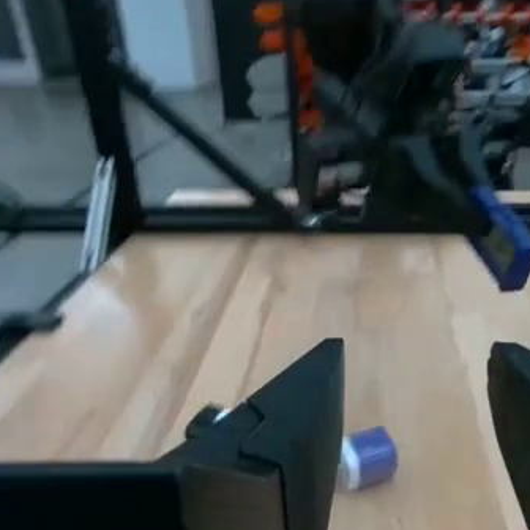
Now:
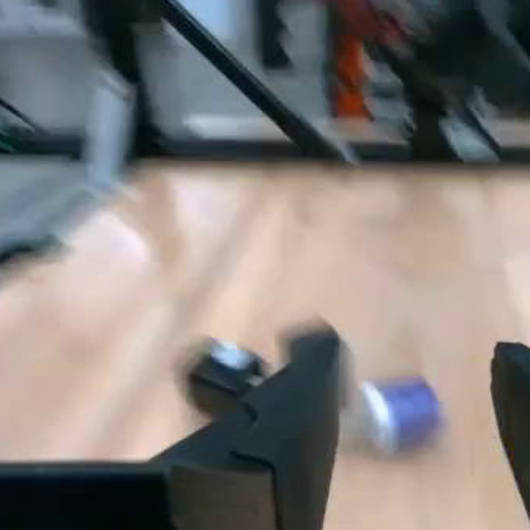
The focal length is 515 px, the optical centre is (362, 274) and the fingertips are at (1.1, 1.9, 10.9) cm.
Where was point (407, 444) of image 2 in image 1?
[369, 481]
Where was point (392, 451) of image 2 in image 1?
[357, 486]
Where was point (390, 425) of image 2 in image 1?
[354, 465]
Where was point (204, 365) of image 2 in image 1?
[195, 425]
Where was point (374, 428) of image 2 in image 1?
[343, 469]
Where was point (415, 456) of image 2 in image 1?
[377, 491]
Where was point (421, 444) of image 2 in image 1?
[382, 480]
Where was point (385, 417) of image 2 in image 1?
[351, 459]
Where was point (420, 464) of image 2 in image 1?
[381, 497]
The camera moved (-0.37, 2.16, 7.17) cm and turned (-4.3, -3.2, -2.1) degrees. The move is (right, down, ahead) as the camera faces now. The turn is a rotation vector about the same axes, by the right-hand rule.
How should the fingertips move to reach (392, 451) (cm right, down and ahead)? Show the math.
Match in image 1: (357, 486)
Lens distortion: small, but the shift is too small to rely on once the turn is undone
Depth ≈ 26.7 cm
Right of the camera = (x - centre x) * depth / focal length = (392 - 362) * 26.7 / 515 = 1.6 cm
Down from the camera = (y - centre y) * depth / focal length = (451 - 274) * 26.7 / 515 = 9.2 cm
Offset = (right, down, depth) - fingertips = (1.6, 9.2, 26.7) - (1.1, 1.9, 10.9) = (0.5, 7.3, 15.8) cm
Would closing now pinch that exact spot? no
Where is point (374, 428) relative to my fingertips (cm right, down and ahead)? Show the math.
Match in image 1: (343, 469)
Lens distortion: small
Corrected for the turn = (343, 469) rotated by (4.3, 3.2, 2.1) degrees = (366, 426)
Disparity in x = 366 - 374 = -8 px, too small to triangulate
Depth ≈ 26.7 cm
Right of the camera = (x - centre x) * depth / focal length = (374 - 362) * 26.7 / 515 = 0.6 cm
Down from the camera = (y - centre y) * depth / focal length = (428 - 274) * 26.7 / 515 = 8.0 cm
Offset = (right, down, depth) - fingertips = (0.6, 8.0, 26.7) - (1.1, 1.9, 10.9) = (-0.5, 6.1, 15.8) cm
Would closing now pinch that exact spot? no
